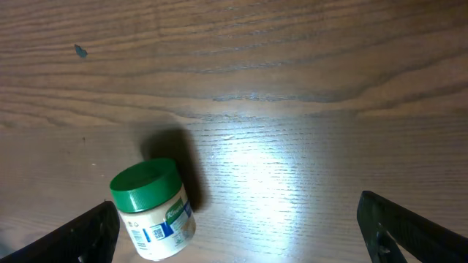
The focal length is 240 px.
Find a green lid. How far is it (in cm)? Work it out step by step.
Location: (147, 185)
Endpoints: (113, 196), (177, 174)
Size in the image = √((177 − 113)² + (196 − 174)²) = 68 px
True size ≈ 6.0 cm
Distance from the camera = focal length × true size / size in the image = 240 × 6.0 / 68 = 21.2 cm
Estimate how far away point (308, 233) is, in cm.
25.2
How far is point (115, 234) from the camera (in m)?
0.095
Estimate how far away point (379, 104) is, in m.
0.189
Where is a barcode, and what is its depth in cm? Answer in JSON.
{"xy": [135, 232], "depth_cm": 21.9}
